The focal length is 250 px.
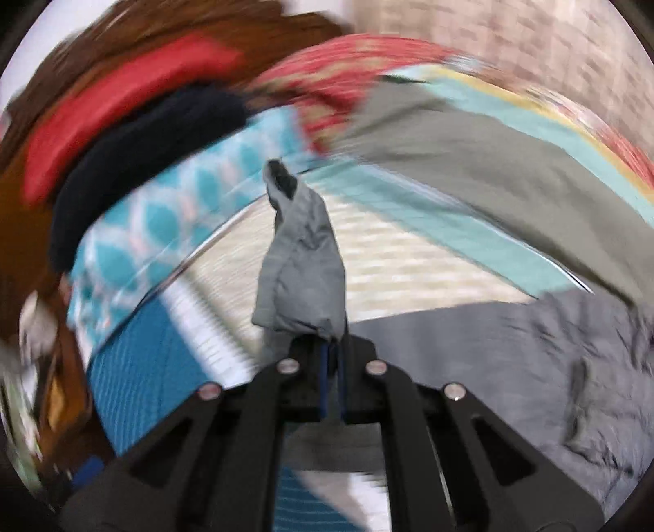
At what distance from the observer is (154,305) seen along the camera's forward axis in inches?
11.95

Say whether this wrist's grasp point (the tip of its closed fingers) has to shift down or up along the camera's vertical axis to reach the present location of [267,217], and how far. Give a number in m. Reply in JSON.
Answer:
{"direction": "up", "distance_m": 0.107}

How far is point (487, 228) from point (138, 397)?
0.550 meters

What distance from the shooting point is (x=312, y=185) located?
47.3 centimetres

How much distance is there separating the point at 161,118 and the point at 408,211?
43.6 cm

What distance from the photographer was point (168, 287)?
0.327 metres

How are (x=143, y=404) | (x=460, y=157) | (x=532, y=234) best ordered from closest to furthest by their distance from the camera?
1. (x=143, y=404)
2. (x=532, y=234)
3. (x=460, y=157)

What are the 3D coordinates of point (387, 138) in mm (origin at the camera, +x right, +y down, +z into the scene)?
(112, -237, 449)

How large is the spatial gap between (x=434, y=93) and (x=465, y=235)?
32.8cm

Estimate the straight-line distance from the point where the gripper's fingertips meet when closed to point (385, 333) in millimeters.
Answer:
149

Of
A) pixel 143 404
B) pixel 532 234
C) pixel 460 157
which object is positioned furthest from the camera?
pixel 460 157

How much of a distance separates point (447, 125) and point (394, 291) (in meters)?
0.356

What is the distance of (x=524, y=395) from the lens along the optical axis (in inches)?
6.97

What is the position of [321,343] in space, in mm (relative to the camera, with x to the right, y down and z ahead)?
(-3, 32, 92)

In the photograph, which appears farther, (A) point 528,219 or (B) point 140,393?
(A) point 528,219

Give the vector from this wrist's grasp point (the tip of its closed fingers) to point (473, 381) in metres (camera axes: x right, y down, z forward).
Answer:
(0.144, 0.088, 0.076)

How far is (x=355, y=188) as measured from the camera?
1.490 ft

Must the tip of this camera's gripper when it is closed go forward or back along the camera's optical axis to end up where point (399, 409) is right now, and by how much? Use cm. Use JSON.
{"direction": "back", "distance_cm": 7.2}

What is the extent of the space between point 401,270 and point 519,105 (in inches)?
18.49

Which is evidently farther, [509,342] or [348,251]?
[348,251]

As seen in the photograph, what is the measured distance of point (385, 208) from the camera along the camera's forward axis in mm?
414

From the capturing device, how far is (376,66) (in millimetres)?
447

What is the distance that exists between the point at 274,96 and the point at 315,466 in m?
0.695

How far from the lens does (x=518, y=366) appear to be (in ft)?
0.666

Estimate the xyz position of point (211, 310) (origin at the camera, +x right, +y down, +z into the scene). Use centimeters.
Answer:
(-15.6, 6.7, 29.9)

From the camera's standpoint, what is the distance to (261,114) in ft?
1.417
